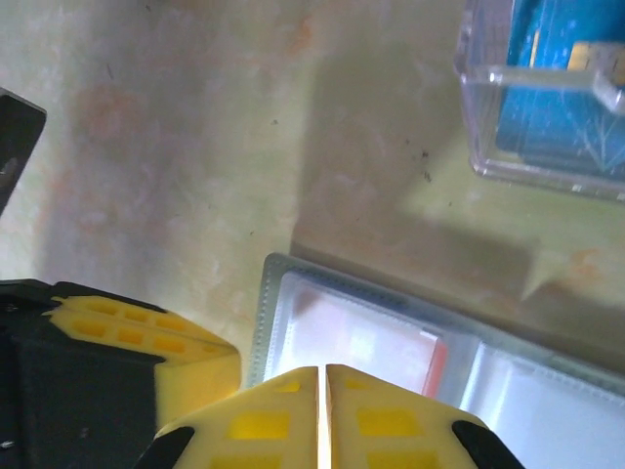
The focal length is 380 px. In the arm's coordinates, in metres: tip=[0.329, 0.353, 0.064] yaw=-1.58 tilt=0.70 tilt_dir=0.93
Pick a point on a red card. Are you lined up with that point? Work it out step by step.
Red card: at (391, 347)
Where the gripper would land if lowered straight down: (386, 340)
Offset right in the image ≈ 0.001 m
Offset up in the image ≈ -0.002 m
Image right, in the arm's axes = (cos(yaw), sin(yaw)) = (cos(-1.58), sin(-1.58)) = (-0.009, -1.000)
Image up, in the arm's axes = (-sin(yaw), cos(yaw)) = (1.000, -0.009)
Move = offset right · image right + offset up · image up = 0.001 · (-0.009, -1.000) + (-0.002) · (1.000, -0.009) = (-0.002, -0.001) m
Goal = tip + move = (0.329, 0.353) + (-0.002, -0.001) = (0.327, 0.352) m
Length of the move = √((-0.002)² + (-0.001)²) = 0.002 m
Lined up (within 0.02 m)? 0.002 < 0.02, so yes
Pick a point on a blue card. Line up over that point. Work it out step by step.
Blue card: at (553, 118)
Where the gripper would land if lowered straight down: (386, 340)
Offset right in the image ≈ 0.046 m
Offset up in the image ≈ 0.061 m
Image right, in the arm's axes = (cos(yaw), sin(yaw)) = (cos(-1.58), sin(-1.58)) = (-0.009, -1.000)
Image up, in the arm's axes = (-sin(yaw), cos(yaw)) = (1.000, -0.009)
Move = offset right · image right + offset up · image up = 0.046 · (-0.009, -1.000) + 0.061 · (1.000, -0.009) = (0.061, -0.047) m
Goal = tip + move = (0.329, 0.353) + (0.061, -0.047) = (0.390, 0.306) m
Length of the move = √(0.061² + (-0.047)²) = 0.077 m
Lined up already (within 0.02 m)? 0.077 ≥ 0.02, so no
